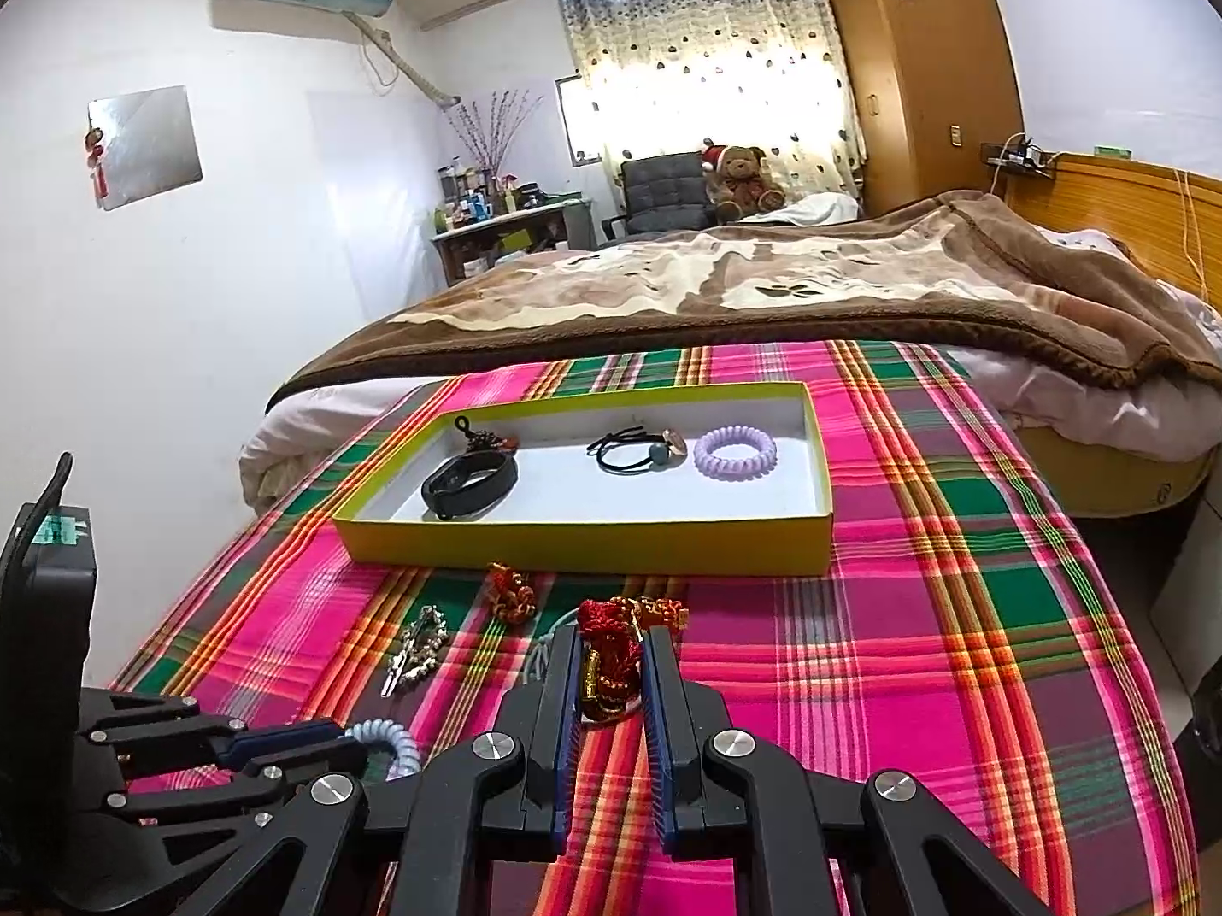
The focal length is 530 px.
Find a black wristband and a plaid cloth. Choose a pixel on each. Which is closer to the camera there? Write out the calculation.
Black wristband: at (446, 487), depth: about 34.3 cm
Plaid cloth: at (963, 648), depth: about 17.2 cm
Depths: 17.2 < 34.3
Answer: plaid cloth
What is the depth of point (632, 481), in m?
0.318
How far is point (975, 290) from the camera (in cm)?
79.5
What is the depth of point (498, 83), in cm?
213.8
